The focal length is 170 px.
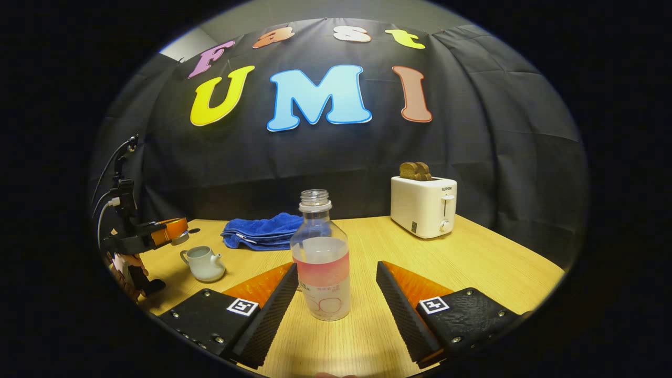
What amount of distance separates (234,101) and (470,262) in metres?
0.916

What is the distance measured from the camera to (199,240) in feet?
1.359

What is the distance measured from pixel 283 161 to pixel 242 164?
6.43 inches

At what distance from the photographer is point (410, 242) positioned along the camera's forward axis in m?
0.380

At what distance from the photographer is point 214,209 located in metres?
0.579

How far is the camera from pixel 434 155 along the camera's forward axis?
55.7 centimetres

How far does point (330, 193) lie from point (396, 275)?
0.474m

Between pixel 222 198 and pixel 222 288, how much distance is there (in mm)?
467

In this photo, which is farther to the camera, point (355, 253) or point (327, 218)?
point (355, 253)

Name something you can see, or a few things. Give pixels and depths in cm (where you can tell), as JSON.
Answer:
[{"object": "worktop", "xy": [472, 268]}, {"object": "open teapot", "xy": [203, 264], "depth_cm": 21.5}, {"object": "lid", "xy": [179, 239]}, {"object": "water bottle", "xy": [321, 258]}]

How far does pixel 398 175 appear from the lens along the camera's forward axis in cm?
56.8

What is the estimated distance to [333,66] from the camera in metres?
0.490

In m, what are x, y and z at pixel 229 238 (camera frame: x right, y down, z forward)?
(-0.307, 0.146, 0.405)

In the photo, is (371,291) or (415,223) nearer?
(371,291)

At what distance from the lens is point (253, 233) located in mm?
419

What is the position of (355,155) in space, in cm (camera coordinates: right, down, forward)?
(6.4, -14.3, 54.7)

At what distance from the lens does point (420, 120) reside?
0.534 metres
